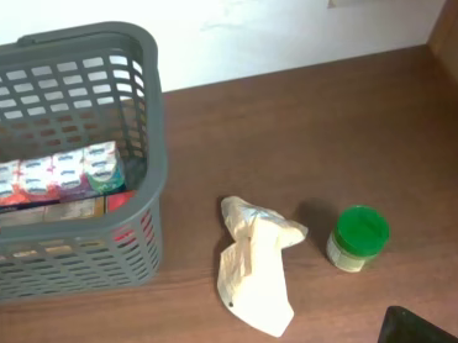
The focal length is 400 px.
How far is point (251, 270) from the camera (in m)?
0.53
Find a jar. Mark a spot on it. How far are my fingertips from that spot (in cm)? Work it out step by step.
Where the fingertips would meet: pixel (174, 328), depth ≈ 9.5 cm
Jar: pixel (361, 232), depth ≈ 52.3 cm
Ahead = object depth - fingertip depth = 52.3 - 9.5 = 42.8 cm
Right of the fingertips ≈ 24.4 cm
Down from the fingertips ≈ 3.2 cm
Distance = sqrt(ahead^2 + right^2 + down^2) = sqrt(42.8^2 + 24.4^2 + 3.2^2) = 49.4 cm
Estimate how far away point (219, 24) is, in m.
0.72
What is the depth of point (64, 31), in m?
0.52
